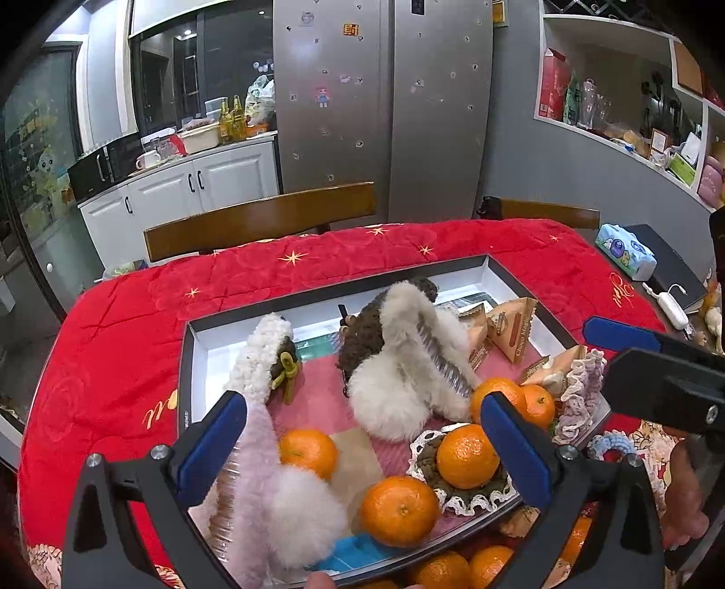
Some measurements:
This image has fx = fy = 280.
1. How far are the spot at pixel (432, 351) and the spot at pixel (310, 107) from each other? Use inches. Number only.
39.9
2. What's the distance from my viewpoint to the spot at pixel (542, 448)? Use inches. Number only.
2.5
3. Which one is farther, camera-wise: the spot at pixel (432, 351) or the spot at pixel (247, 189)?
spot at pixel (247, 189)
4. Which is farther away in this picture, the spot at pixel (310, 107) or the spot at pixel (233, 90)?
spot at pixel (233, 90)
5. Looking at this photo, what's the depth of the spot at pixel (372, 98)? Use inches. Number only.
31.9
